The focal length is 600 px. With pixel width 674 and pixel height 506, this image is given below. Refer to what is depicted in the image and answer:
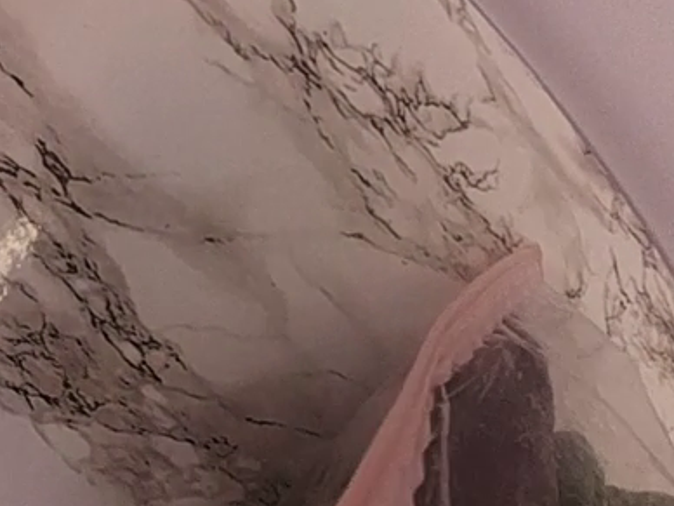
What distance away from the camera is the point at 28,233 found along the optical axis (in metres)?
0.137

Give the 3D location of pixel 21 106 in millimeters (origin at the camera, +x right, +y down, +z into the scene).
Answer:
(-83, -39, 140)

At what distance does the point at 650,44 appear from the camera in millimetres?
269

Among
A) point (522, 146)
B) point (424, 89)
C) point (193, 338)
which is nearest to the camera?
point (193, 338)

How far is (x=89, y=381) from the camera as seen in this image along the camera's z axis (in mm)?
140

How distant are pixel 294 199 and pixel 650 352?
254 mm

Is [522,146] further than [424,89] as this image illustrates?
Yes

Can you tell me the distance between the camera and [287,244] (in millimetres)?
183

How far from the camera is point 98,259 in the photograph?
0.147 m

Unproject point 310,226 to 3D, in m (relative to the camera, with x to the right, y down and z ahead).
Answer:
(-0.009, -0.008, 0.189)

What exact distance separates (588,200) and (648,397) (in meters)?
0.123

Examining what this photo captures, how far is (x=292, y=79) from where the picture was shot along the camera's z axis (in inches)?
7.69

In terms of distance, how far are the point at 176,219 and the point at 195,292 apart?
0.021 metres

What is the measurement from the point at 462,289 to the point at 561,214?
0.090 metres

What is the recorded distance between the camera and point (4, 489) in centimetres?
12.2

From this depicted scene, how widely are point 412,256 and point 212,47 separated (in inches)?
3.91

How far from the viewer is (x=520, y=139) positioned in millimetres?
270

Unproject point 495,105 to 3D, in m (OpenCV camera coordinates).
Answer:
(0.073, -0.067, 0.262)

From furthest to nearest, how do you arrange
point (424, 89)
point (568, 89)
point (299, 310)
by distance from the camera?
1. point (568, 89)
2. point (424, 89)
3. point (299, 310)

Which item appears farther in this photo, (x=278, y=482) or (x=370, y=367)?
(x=370, y=367)

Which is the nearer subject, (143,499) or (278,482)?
(143,499)

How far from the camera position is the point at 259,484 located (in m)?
0.164

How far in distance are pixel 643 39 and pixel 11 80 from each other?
28.4cm
